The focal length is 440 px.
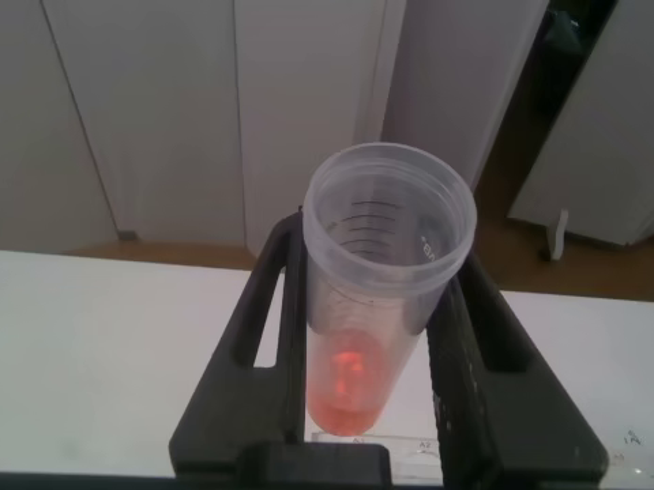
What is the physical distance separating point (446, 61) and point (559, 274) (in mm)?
862

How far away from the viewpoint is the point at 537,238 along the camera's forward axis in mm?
1507

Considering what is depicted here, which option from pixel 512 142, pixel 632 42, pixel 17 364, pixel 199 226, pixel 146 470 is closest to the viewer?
pixel 146 470

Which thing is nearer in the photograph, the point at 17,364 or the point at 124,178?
the point at 17,364

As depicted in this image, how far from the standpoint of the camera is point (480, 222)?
1.54 m

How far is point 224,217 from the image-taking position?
4.278ft

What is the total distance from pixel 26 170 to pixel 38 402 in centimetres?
106.3

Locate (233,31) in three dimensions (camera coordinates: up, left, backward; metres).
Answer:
(0.446, 0.195, -0.924)

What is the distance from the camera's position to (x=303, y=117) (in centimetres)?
90.8

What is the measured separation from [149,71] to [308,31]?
0.42 m

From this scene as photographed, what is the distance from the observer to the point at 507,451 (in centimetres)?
6.5

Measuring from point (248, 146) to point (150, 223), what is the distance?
1.455 ft

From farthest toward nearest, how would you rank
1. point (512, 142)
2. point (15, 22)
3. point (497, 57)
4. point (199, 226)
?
point (512, 142) → point (199, 226) → point (15, 22) → point (497, 57)

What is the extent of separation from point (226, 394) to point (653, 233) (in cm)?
179.1

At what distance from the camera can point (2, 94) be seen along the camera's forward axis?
99.4 cm

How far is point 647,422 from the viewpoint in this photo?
332 mm

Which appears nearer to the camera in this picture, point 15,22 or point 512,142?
point 15,22

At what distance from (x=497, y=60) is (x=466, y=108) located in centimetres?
11.2

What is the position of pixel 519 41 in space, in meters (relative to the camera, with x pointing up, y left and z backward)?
(0.357, -0.338, -0.773)

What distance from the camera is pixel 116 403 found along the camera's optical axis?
30.3 centimetres

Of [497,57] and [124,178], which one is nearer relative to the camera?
[497,57]

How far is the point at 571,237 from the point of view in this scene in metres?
1.52

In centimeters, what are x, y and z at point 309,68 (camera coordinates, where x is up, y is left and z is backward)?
(32.7, 3.2, -82.3)
